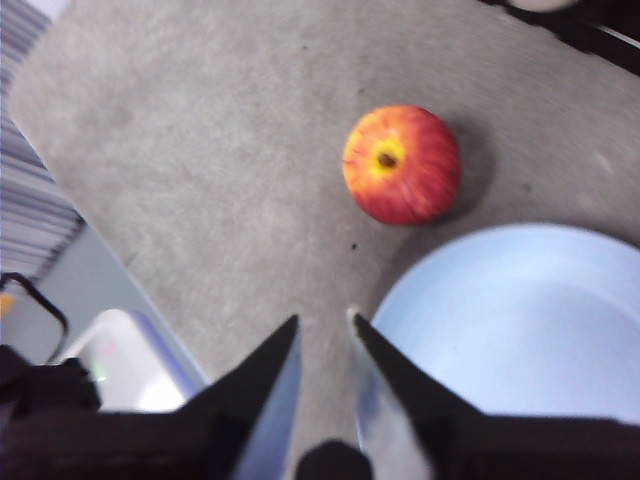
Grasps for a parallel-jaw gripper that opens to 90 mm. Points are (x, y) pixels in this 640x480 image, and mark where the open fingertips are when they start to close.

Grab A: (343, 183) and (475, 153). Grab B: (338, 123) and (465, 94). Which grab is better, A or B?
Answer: A

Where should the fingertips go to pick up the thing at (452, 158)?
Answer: [[348, 212], [468, 130]]

